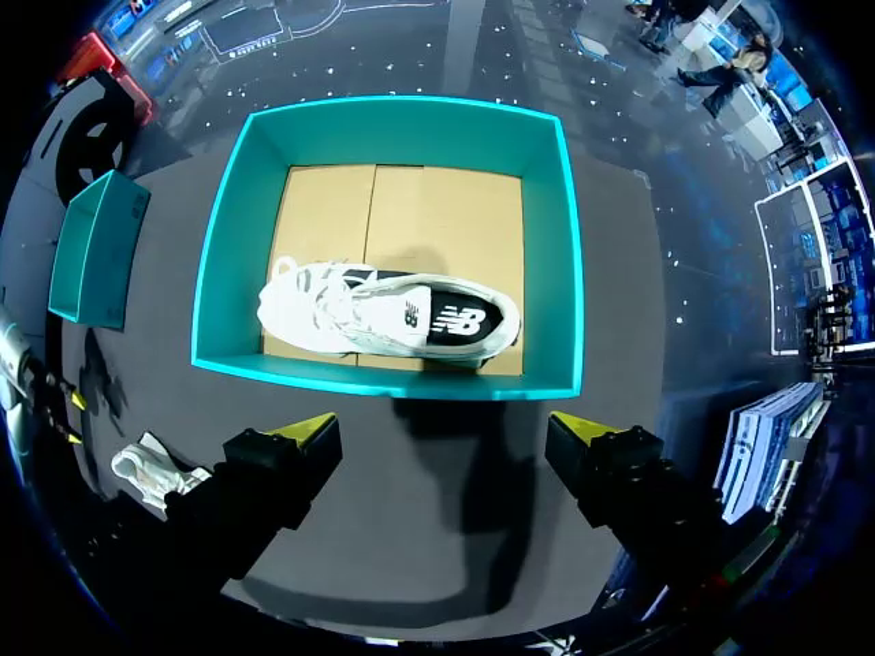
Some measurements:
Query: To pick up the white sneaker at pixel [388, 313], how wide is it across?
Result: Roughly 7.9cm
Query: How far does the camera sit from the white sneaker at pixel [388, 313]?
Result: Roughly 26.3cm
